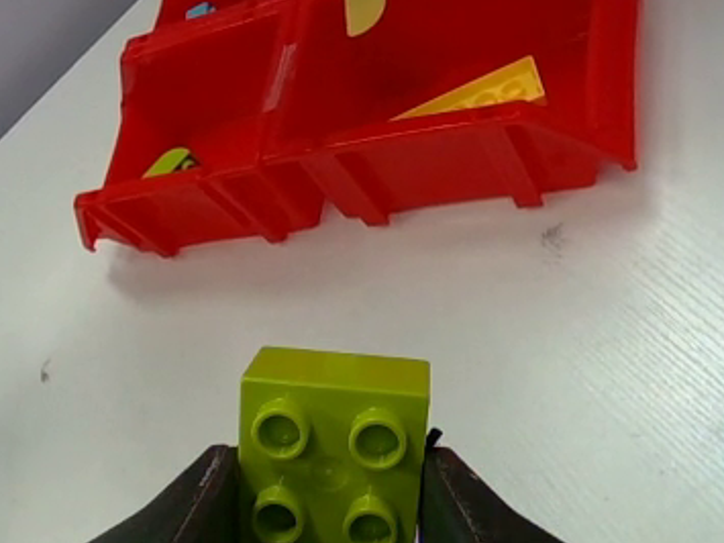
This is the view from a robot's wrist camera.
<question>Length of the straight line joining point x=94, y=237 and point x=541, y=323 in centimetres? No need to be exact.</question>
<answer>~31 centimetres</answer>
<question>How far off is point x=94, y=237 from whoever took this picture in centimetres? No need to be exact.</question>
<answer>~54 centimetres</answer>
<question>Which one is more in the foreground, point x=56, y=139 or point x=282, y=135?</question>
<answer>point x=282, y=135</answer>
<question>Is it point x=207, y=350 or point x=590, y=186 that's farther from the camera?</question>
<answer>point x=207, y=350</answer>
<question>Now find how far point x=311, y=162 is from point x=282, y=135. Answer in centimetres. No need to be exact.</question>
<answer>~2 centimetres</answer>
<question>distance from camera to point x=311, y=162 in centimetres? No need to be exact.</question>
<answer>~42 centimetres</answer>
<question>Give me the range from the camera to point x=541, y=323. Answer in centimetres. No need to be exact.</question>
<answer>~40 centimetres</answer>
